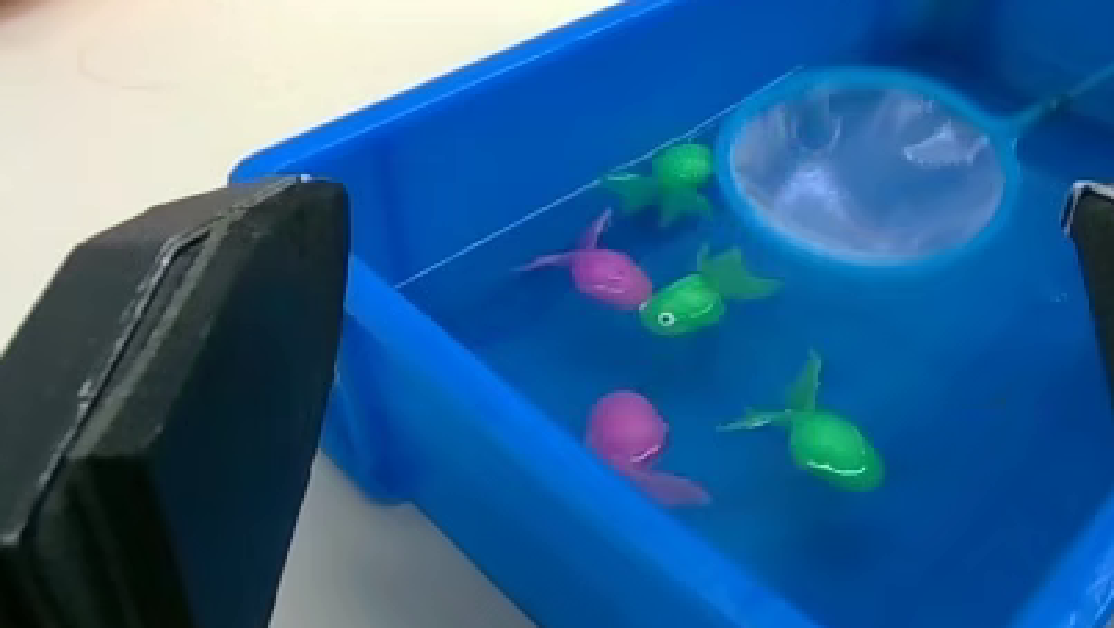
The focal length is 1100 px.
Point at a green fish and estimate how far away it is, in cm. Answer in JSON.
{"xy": [681, 175], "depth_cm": 30.8}
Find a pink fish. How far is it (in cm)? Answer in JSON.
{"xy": [626, 430], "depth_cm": 24.6}
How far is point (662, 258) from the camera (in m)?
0.29
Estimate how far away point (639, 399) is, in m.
0.26
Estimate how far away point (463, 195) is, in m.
0.28
